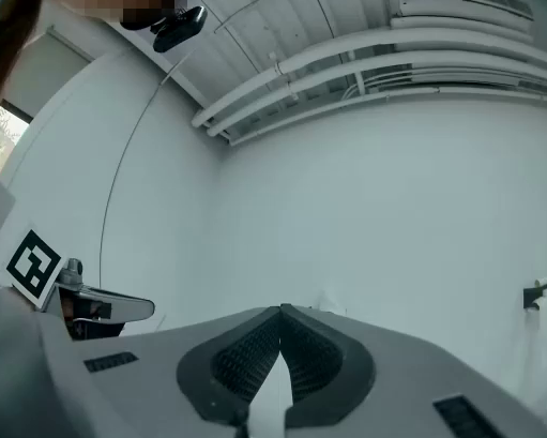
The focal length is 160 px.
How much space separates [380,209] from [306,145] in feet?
2.346

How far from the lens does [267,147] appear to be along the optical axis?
136.2 centimetres

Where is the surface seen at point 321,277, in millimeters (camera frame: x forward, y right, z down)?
(761, 242, 296)

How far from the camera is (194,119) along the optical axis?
4.129 ft

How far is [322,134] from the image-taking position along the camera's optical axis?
1106 mm

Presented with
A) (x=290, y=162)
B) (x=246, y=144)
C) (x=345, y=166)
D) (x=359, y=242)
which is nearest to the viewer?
(x=359, y=242)

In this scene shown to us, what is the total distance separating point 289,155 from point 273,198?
0.372 metres

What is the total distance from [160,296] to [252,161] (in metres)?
1.290

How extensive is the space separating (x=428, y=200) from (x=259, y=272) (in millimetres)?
1014

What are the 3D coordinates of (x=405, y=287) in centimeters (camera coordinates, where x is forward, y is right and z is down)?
(55.4, 57.9, 29.8)

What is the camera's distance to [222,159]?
1.661 m

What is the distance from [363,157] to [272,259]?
833 millimetres

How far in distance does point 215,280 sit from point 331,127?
4.651 ft

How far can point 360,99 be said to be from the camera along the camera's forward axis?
0.955 metres

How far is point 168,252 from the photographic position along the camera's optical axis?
1.056 meters

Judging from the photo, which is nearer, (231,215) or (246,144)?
(231,215)

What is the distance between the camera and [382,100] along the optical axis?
0.948 metres

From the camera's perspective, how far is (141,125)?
0.931 metres

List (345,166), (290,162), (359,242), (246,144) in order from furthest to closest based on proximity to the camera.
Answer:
(246,144)
(290,162)
(345,166)
(359,242)

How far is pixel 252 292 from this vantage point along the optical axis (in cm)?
92.0

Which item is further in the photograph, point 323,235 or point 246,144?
point 246,144

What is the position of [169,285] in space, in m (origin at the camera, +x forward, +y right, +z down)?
(1.011, -0.758, 0.476)

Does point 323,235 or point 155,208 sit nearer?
point 323,235
